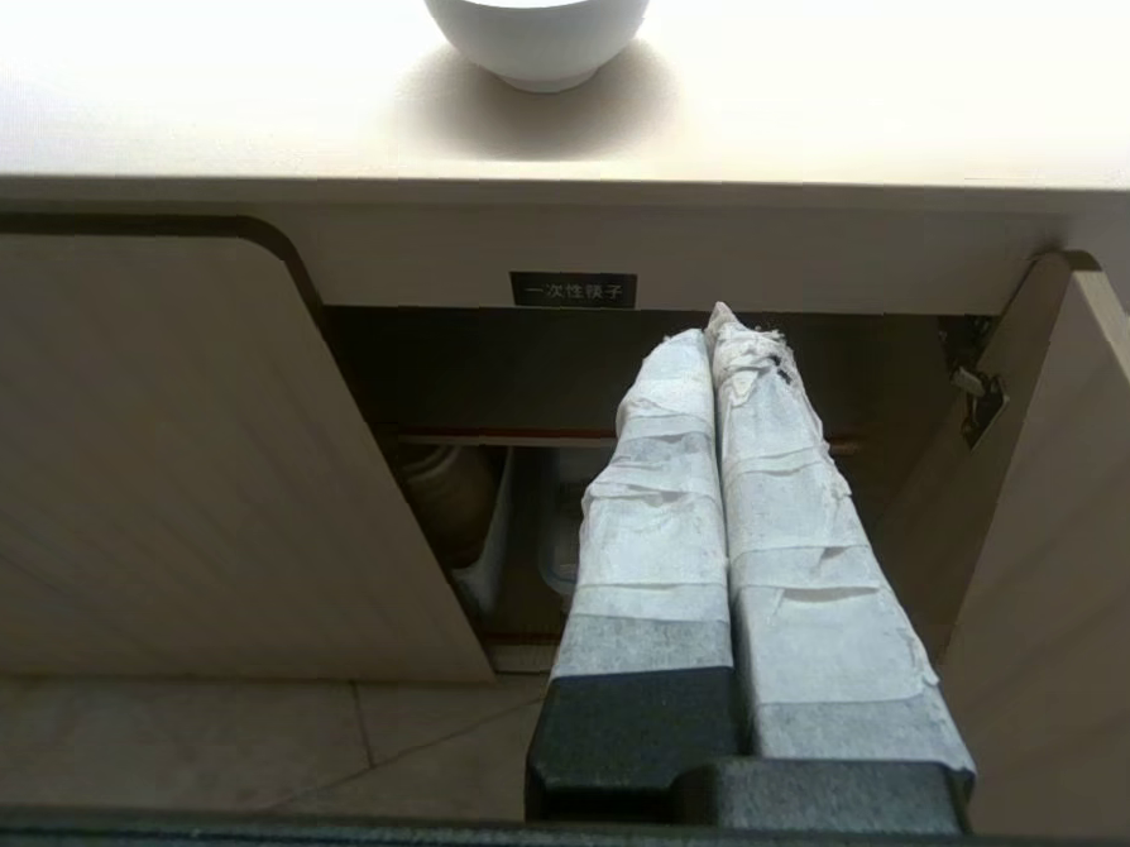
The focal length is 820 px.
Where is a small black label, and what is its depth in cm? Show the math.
Position in the image: (574, 288)
Edges: (512, 290), (636, 290)
Apparent span = 636 − 512 = 124 px
Physical span ≈ 6.4 cm
Distance = focal length × physical span ÷ apparent span = 820 × 6.4 ÷ 124 = 42.3 cm
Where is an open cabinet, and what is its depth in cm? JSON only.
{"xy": [540, 381], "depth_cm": 77.6}
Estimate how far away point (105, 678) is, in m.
1.109
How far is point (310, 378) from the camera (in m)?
0.462
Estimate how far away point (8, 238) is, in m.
0.366
